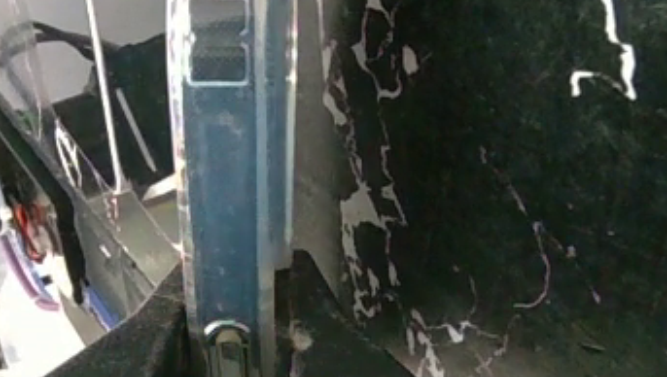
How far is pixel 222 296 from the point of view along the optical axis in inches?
3.93

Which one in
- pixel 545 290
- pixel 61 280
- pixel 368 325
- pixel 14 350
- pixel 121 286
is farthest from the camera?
pixel 14 350

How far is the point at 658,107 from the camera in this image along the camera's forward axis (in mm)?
104

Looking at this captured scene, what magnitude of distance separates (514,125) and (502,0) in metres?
0.02

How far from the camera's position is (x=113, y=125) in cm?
26.6

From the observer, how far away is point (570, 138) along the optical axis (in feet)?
0.38

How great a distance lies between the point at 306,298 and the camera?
11.5cm

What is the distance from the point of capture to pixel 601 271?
121 millimetres

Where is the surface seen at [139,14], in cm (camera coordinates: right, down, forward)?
(-4.9, -4.4, 20.9)

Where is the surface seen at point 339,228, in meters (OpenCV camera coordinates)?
(0.001, 0.008, 0.180)

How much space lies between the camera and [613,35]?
0.11m

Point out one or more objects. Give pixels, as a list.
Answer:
- clear case [234, 80]

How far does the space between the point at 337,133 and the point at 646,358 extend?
0.07 metres

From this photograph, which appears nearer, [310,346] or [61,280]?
[310,346]

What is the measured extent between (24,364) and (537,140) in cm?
76.6

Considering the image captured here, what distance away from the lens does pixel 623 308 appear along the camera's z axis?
0.12 m

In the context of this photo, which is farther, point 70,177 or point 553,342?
point 70,177
